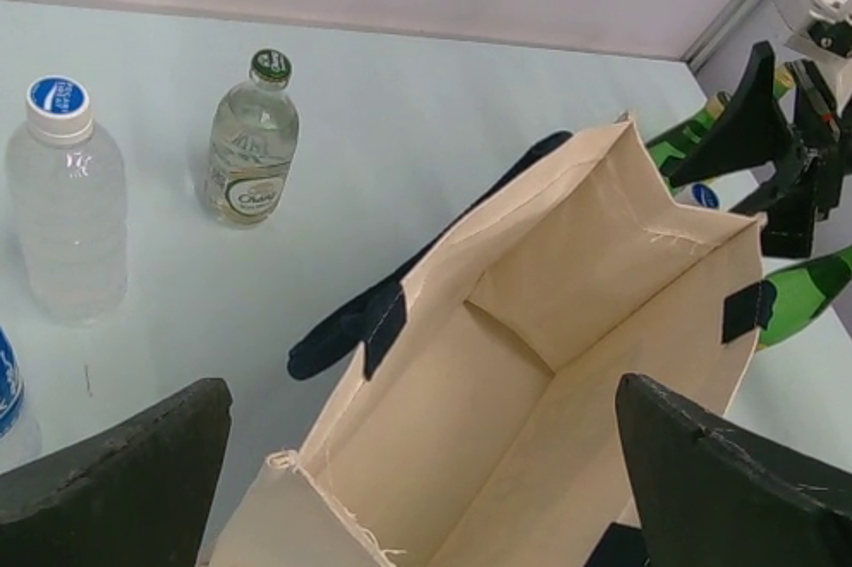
Q1. how wide would u say the beverage bottle at (256, 122) is
Give it in millimeters. Return JSON.
A1. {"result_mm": 60}

Q2. What's the depth of the green cap at (272, 66) in this frame? Give it in millimeters. Return JSON.
A2. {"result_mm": 461}

Q3. So how far away from us is the bag at (444, 552) in this picture? Give it in millimeters. Return JSON.
A3. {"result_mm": 507}

Q4. What distance separates the beverage bottle at (256, 122) from the green cap at (272, 66)? Give it in millimeters. Return JSON.
A4. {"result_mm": 45}

